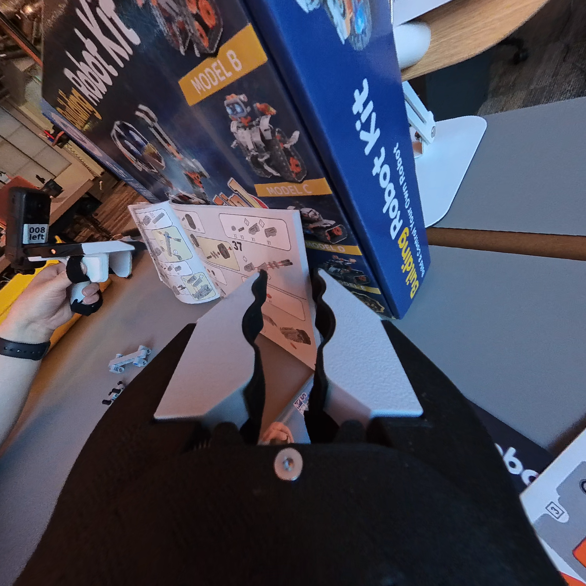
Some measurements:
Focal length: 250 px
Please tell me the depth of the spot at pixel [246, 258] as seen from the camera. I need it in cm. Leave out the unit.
18.3
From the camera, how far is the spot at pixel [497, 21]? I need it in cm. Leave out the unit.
10.6
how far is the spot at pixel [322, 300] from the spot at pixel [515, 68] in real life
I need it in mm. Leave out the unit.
2131
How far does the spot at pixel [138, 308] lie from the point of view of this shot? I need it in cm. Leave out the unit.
41.3
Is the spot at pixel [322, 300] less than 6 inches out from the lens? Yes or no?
Yes
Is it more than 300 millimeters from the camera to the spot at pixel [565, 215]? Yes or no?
No
